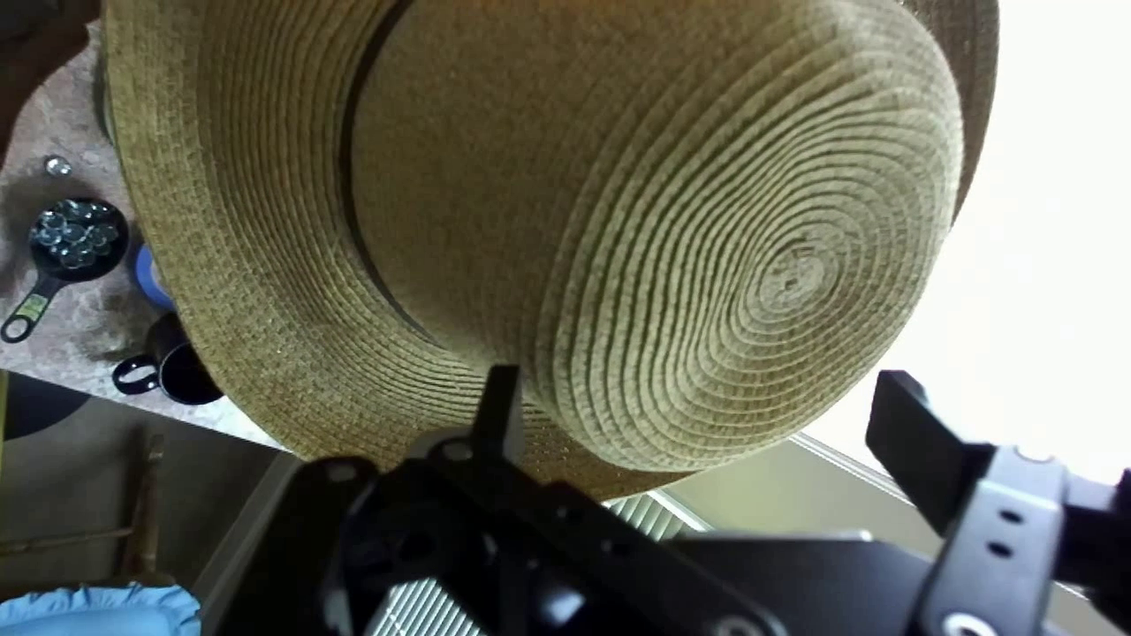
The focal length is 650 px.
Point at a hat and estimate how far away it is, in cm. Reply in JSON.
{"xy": [671, 230], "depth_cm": 14.7}
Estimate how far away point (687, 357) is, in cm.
17.0
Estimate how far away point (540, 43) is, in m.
0.147
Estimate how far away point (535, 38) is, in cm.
14.7
